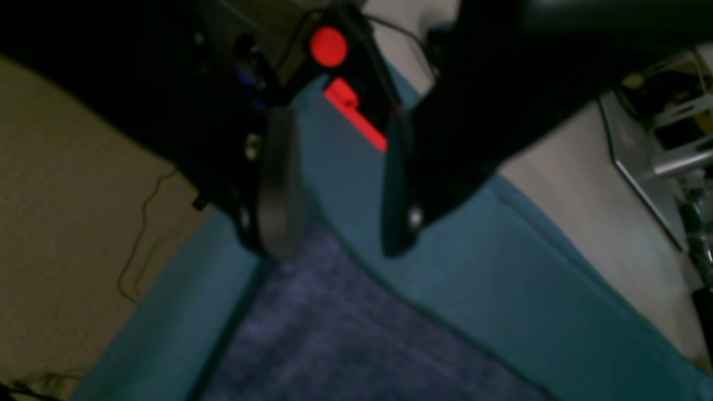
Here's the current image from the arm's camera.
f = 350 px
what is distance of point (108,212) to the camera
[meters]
0.814
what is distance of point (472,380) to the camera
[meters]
0.218
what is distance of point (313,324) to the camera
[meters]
0.163
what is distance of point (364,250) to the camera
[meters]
0.206
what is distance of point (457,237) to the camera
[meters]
0.271
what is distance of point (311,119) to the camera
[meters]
0.222
